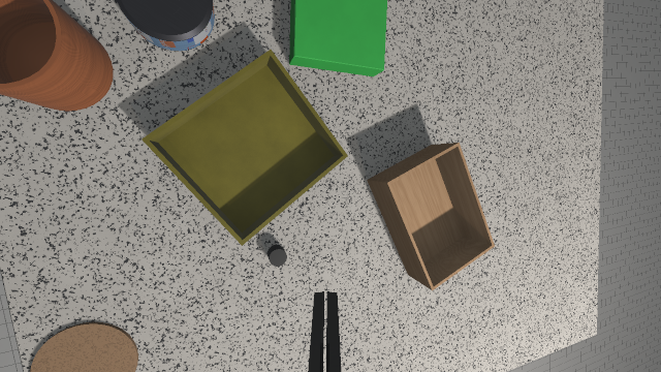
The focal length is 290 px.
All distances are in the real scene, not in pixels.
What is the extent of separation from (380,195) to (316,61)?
184 millimetres

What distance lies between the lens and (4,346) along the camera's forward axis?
90.4cm

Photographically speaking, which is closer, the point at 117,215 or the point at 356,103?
the point at 117,215

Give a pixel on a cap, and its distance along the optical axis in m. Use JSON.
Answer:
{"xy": [277, 255], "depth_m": 0.345}

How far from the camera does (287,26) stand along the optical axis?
13.63 inches

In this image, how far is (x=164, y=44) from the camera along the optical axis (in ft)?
0.959

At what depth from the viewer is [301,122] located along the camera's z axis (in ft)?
1.173

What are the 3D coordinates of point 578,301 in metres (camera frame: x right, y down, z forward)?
(0.487, 0.226, 0.561)

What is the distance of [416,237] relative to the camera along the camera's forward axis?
426mm

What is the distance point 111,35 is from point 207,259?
0.845 ft

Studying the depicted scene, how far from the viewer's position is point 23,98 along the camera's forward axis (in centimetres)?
23.0

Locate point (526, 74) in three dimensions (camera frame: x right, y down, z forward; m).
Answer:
(0.322, -0.183, 0.471)

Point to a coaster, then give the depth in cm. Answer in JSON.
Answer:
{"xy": [88, 350], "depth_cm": 30.5}

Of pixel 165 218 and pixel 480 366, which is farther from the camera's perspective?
pixel 480 366

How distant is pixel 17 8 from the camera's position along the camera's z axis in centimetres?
24.5

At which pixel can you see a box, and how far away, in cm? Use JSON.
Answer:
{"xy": [339, 35], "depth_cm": 33.5}

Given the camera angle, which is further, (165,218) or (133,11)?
(165,218)

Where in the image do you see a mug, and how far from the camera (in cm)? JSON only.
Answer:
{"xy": [68, 66], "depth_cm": 22.4}

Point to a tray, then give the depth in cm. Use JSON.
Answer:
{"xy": [248, 147], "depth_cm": 34.0}

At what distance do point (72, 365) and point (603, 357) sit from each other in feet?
9.177

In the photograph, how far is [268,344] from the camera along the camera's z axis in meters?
0.371

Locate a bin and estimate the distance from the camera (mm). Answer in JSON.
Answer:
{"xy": [433, 213], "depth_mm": 432}

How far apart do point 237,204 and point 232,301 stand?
0.397ft
